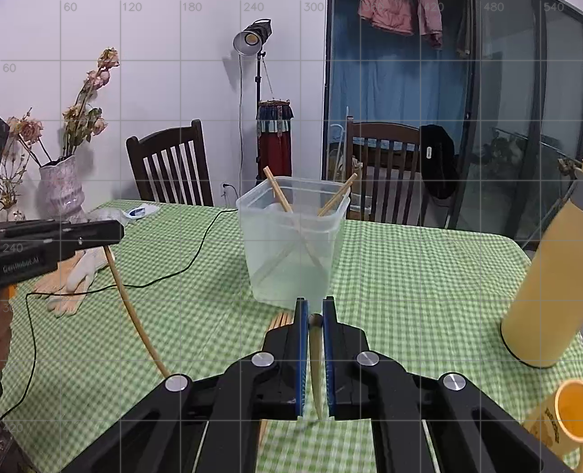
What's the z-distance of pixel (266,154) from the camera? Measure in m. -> 1.744 m.
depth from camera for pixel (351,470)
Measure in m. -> 0.211 m.
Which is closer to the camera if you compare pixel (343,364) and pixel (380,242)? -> Pixel (343,364).
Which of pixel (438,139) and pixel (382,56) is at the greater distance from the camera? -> Pixel (382,56).
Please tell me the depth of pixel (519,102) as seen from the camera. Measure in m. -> 1.415 m.
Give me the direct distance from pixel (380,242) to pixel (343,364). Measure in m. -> 0.572 m.
